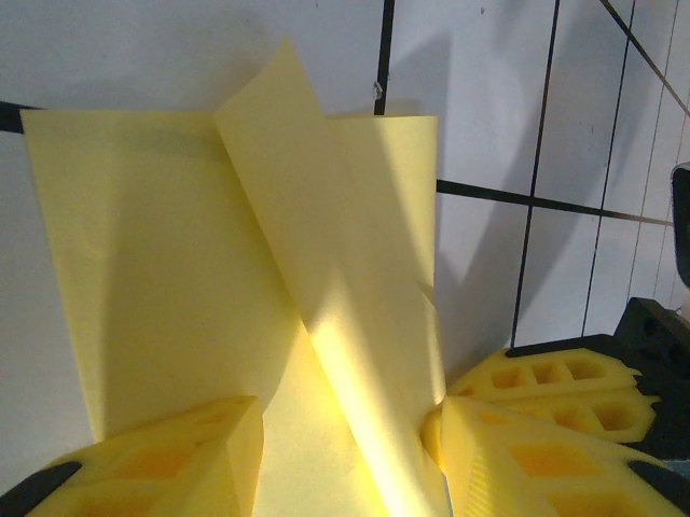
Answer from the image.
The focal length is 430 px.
(1) If I'm looking through this camera, how far away is the spot at x=149, y=358? Roughly is fine.
Solution: 78 mm
(2) Depth of the spot at x=193, y=199 from the viewer? Roughly is fine.
Solution: 80 mm
(3) What's the camera depth reading for the spot at x=80, y=84? Roughly is fine.
Solution: 64 mm
(4) Distance from camera: which is greater, the spot at x=183, y=159 or the spot at x=626, y=176?
Solution: the spot at x=626, y=176
(5) How far is it from the spot at x=193, y=199 over to the spot at x=603, y=460? Roughly is fine.
Solution: 81 mm
